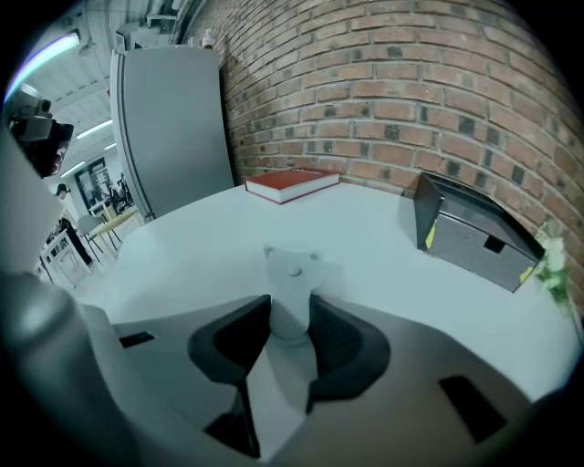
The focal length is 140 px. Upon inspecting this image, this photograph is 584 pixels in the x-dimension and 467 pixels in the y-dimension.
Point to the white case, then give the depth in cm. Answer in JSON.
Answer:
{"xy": [293, 279], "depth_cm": 10.8}

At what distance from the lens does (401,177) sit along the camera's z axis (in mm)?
311

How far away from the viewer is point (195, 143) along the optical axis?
547 millimetres

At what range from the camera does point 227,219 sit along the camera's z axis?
0.845 ft

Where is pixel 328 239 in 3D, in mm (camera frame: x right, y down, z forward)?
(51, 13, 191)

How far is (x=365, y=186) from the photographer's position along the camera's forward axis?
392mm

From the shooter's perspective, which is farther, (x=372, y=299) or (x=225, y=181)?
(x=225, y=181)

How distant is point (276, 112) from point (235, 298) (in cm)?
64.3

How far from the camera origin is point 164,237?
0.216 m

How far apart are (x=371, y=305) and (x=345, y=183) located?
389 millimetres

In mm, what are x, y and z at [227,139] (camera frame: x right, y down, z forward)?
(-430, -603, 764)

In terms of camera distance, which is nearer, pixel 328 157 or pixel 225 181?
pixel 328 157

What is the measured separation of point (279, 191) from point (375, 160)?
296 mm

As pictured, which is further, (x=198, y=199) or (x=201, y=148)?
(x=198, y=199)

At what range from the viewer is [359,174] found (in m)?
0.387

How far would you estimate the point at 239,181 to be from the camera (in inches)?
35.18

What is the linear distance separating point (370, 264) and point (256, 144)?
721 mm

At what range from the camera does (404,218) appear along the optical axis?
8.95 inches
